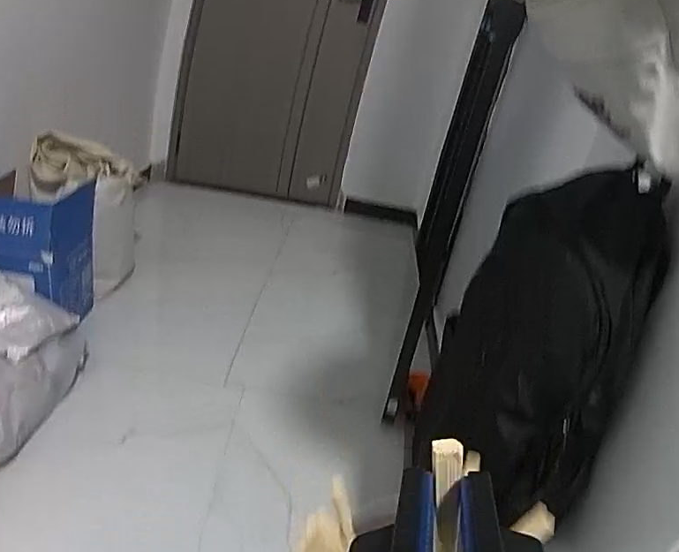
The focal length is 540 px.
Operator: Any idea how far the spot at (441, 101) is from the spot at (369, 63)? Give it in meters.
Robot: 0.36 metres
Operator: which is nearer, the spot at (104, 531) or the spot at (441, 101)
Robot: The spot at (104, 531)
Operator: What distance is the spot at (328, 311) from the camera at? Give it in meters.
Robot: 1.68 metres
